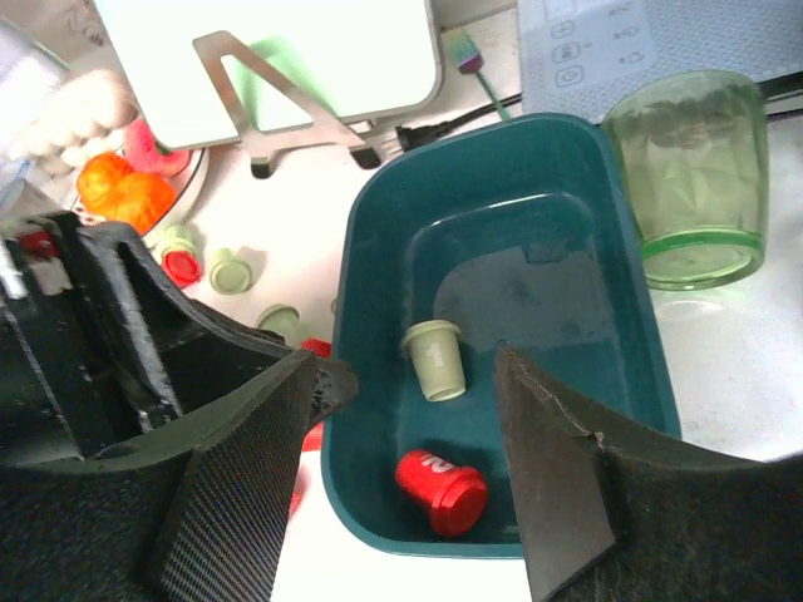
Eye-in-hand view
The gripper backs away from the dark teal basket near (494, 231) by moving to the left.
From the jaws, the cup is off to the right as seen in the photo.
